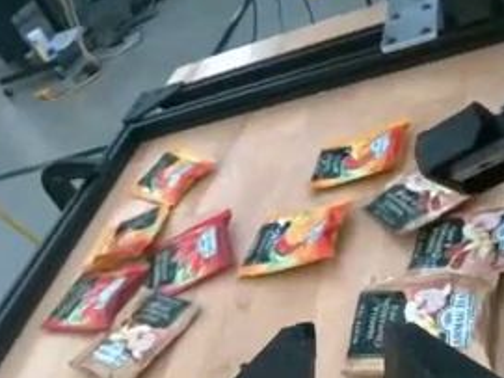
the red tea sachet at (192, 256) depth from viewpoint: 0.44 metres
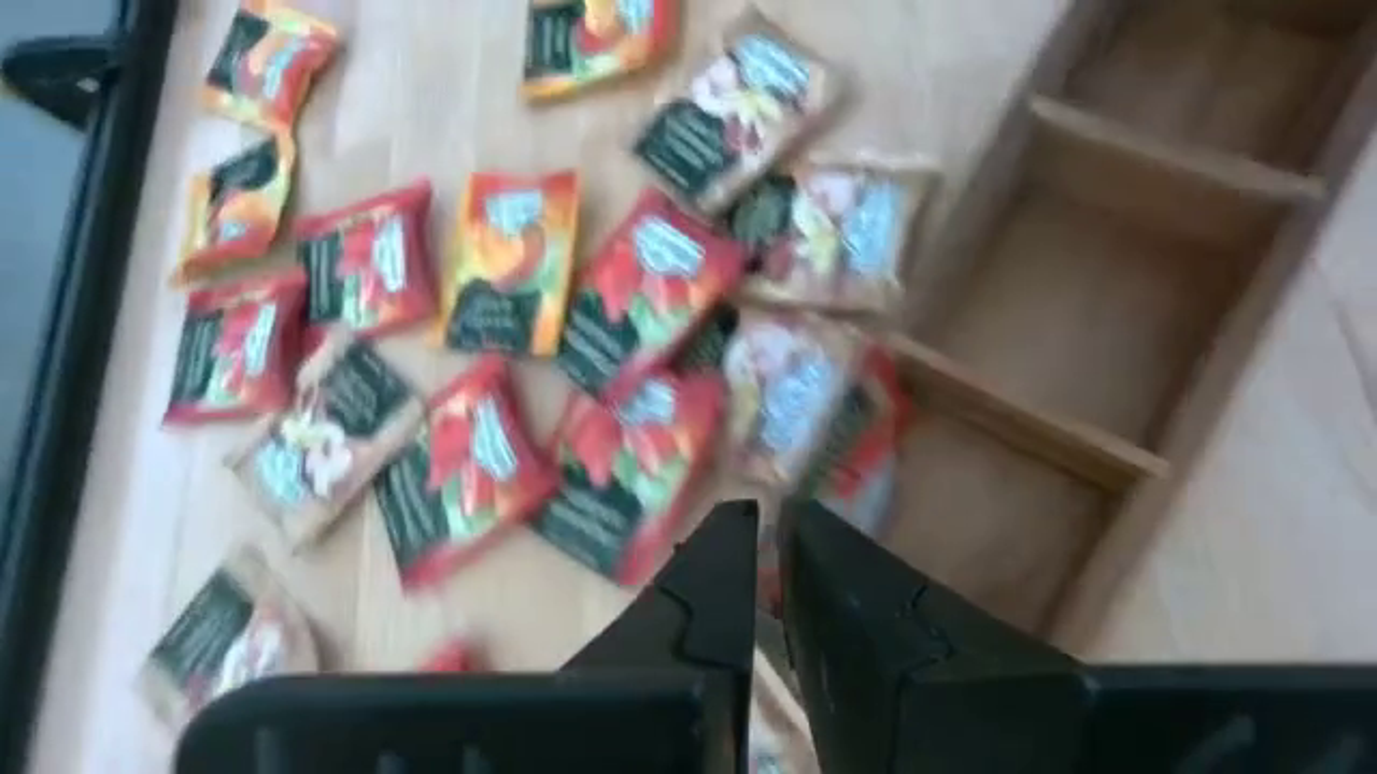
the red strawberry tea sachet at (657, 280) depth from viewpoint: 0.25 metres
